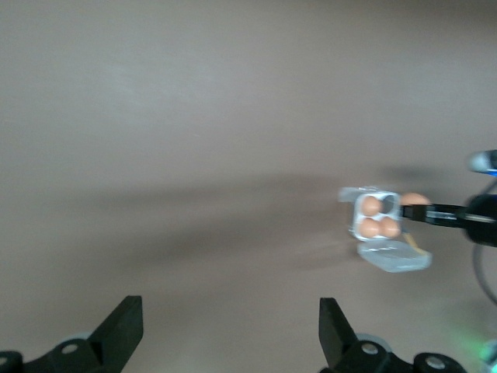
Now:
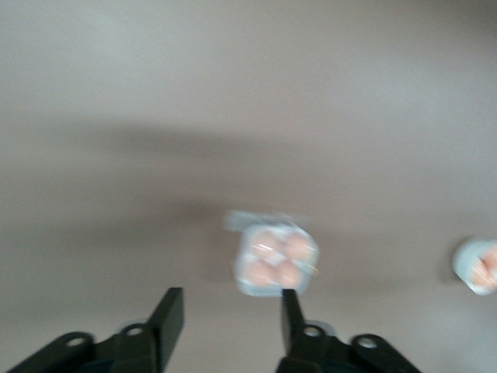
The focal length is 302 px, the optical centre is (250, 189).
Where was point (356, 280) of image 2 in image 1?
[439, 234]
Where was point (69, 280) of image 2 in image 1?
[244, 248]
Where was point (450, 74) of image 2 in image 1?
[481, 62]
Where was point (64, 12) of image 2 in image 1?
[238, 75]
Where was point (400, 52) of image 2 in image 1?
[439, 54]
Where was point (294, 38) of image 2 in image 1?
[367, 61]
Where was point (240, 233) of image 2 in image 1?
[352, 202]
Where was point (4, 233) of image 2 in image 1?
[208, 218]
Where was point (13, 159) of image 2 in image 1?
[213, 168]
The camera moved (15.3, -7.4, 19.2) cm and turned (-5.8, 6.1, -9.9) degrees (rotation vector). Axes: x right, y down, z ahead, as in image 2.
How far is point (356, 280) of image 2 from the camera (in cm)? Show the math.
In image 1: (439, 234)
Lens distortion: small
With the camera's turn undone = (439, 234) rotated by (5.8, -6.1, 9.9) degrees = (388, 228)
Disparity in y = 228 − 280 = -52 px
Pixels from centre = 228 − 189 = 39 px
Depth = (focal length × move down − pixels from centre × move ahead) / disparity = (302 × (-7.4) − 39 × 19.2) / (-52) = (-2234.8 − 748.8) / (-52) = -2983.6 / (-52) = 57.4 cm
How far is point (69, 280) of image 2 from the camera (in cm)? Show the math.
In image 1: (244, 248)
Lens distortion: small
With the camera's turn undone = (244, 248) rotated by (5.8, -6.1, 9.9) degrees = (205, 213)
Disparity in x = 205 − 69 = 136 px
Pixels from centre = 205 − 250 = -45 px
Depth = (focal length × move right − pixels from centre × move ahead) / disparity = (302 × 15.3 − (-45) × 19.2) / 136 = (4620.6 − (-864)) / 136 = 5484.6 / 136 = 40.3 cm
